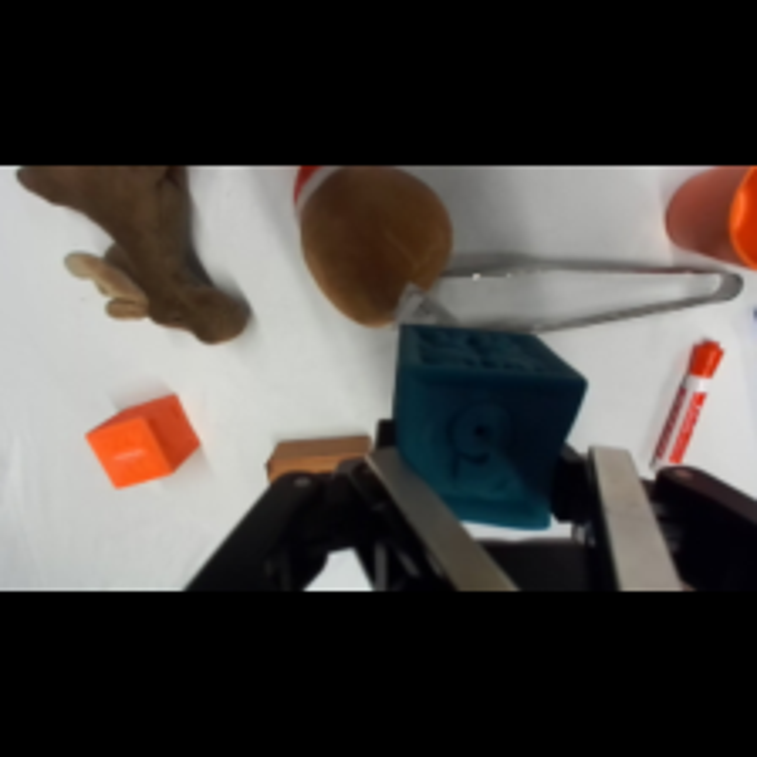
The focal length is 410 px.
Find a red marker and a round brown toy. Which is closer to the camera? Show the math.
Red marker: pixel (680, 424), depth ≈ 34.5 cm
Round brown toy: pixel (370, 231), depth ≈ 24.5 cm
Comparison: 24.5 < 34.5
Closer: round brown toy
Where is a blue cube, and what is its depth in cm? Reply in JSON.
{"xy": [484, 420], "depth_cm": 12.2}
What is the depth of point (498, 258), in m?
0.319
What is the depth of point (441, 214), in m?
0.261
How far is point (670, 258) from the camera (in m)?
0.313
